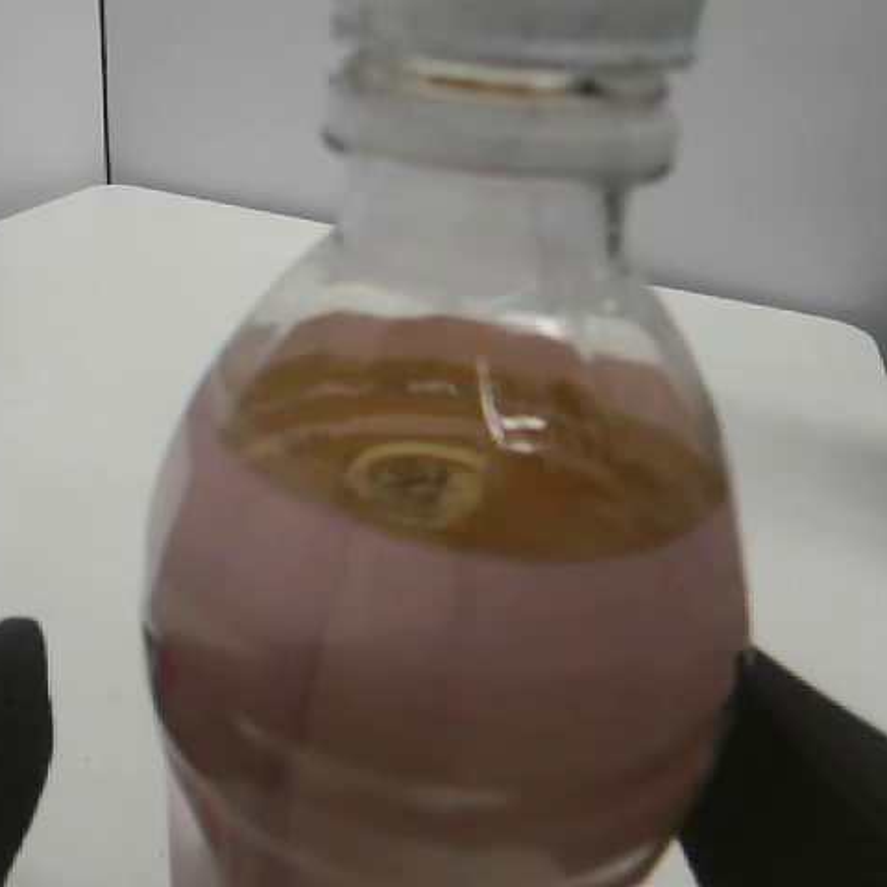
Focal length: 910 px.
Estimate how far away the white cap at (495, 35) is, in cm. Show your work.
Physical size ~ 21.7 cm
Edges: (344, 35), (695, 35)
Size in pixels = 695 - 344 = 351 px
Distance = focal length * physical size / size in pixels = 910 * 21.7 / 351 = 56.3 cm
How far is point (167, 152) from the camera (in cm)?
69.2
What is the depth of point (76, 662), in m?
0.260
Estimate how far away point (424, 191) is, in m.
0.635
